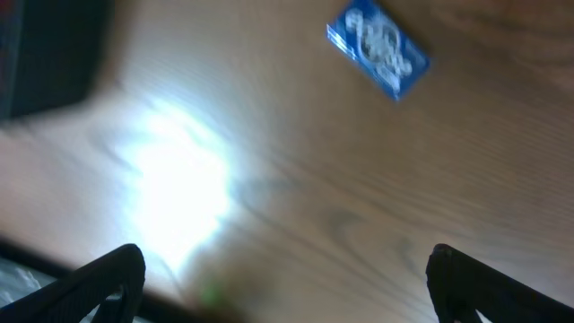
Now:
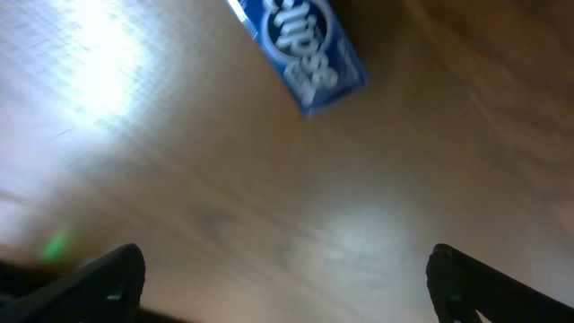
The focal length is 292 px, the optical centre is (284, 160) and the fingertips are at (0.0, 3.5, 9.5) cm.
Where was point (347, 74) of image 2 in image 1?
[417, 62]
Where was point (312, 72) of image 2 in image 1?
[394, 67]
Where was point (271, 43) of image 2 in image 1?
[366, 57]
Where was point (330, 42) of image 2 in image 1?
[400, 45]
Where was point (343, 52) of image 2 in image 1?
[410, 48]
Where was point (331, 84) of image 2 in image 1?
[408, 71]
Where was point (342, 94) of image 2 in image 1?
[417, 77]
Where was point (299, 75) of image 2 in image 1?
[386, 72]
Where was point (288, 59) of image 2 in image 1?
[377, 63]
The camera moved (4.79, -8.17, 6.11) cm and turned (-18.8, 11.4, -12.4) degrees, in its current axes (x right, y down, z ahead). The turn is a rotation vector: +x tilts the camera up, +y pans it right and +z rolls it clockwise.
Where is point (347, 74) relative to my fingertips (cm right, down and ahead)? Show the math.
In image 1: (417, 62)
Lens distortion: small
Without the rotation = (417, 62) rotated by (18.8, -11.4, 12.4) degrees = (397, -18)
Disparity in y = -18 − 74 = -92 px
Pixels from centre = -18 − 160 = -178 px
Depth = (focal length × move down − pixels from centre × move ahead) ÷ disparity = (292 × (-8.17) − (-178) × 6.11) ÷ (-92) = (-2385.64 − (-1087.58)) ÷ (-92) = -1298.06 ÷ (-92) = 14.1 cm
Right of the camera = (x − centre x) × depth ÷ focal length = (347 − 284) × 14.1 ÷ 292 = 3.0 cm
Down from the camera = (y − centre y) × depth ÷ focal length = (74 − 160) × 14.1 ÷ 292 = -4.2 cm
Offset = (right, down, depth) − fingertips = (3.0, -4.2, 14.1) − (0.0, 3.5, 9.5) = (3.0, -7.7, 4.6) cm
Between the fingers? no
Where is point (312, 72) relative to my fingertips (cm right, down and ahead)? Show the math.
In image 1: (394, 67)
Lens distortion: small
Without the rotation = (394, 67) rotated by (18.8, -11.4, 12.4) degrees = (373, -20)
Disparity in y = -20 − 72 = -92 px
Pixels from centre = -20 − 160 = -180 px
Depth = (focal length × move down − pixels from centre × move ahead) ÷ disparity = (292 × (-8.17) − (-180) × 6.11) ÷ (-92) = (-2385.64 − (-1099.8)) ÷ (-92) = -1285.84 ÷ (-92) = 14.0 cm
Right of the camera = (x − centre x) × depth ÷ focal length = (312 − 284) × 14.0 ÷ 292 = 1.3 cm
Down from the camera = (y − centre y) × depth ÷ focal length = (72 − 160) × 14.0 ÷ 292 = -4.2 cm
Offset = (right, down, depth) − fingertips = (1.3, -4.2, 14.0) − (0.0, 3.5, 9.5) = (1.3, -7.7, 4.5) cm
Between the fingers? no
